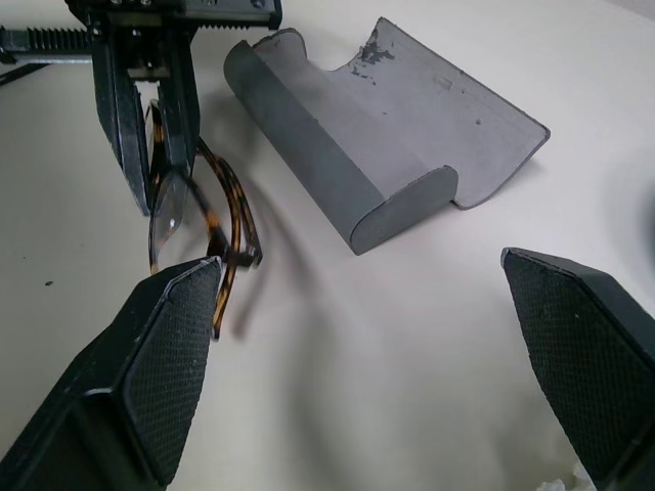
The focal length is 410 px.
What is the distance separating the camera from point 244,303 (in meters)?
0.167

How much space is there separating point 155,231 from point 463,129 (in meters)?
0.180

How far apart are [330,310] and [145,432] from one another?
110mm

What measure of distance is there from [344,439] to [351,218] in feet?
0.283

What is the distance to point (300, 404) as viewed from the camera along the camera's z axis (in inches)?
5.57

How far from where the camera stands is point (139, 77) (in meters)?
0.164

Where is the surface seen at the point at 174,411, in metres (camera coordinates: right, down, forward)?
(-0.026, 0.029, 0.070)

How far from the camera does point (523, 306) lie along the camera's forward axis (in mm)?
92

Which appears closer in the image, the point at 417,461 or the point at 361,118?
the point at 417,461

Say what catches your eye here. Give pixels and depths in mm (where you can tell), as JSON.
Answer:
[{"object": "glasses", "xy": [206, 210]}, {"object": "case", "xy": [389, 143], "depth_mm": 233}]

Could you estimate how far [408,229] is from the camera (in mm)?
197

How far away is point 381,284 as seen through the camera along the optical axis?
0.176 meters

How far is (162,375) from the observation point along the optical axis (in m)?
0.067

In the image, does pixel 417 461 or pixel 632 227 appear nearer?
pixel 417 461

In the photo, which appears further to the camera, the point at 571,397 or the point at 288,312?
the point at 288,312

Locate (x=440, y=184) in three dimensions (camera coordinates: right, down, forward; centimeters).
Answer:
(5.5, -2.8, 18.7)

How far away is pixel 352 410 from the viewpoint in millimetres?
141

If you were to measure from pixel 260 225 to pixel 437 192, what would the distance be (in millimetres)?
85
